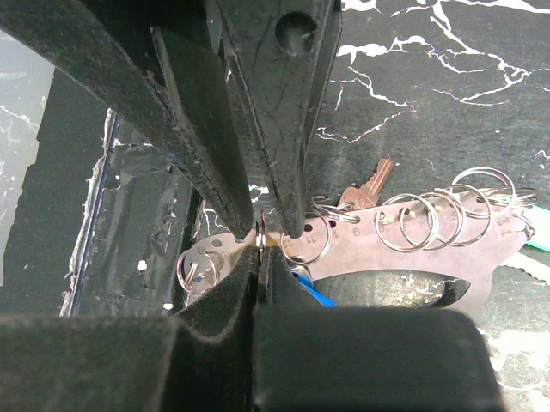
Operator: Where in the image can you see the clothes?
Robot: Clothes not found.
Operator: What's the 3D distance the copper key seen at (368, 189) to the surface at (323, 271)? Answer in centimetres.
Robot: Approximately 5.9 cm.
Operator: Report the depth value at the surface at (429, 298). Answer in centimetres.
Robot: Approximately 19.4 cm.
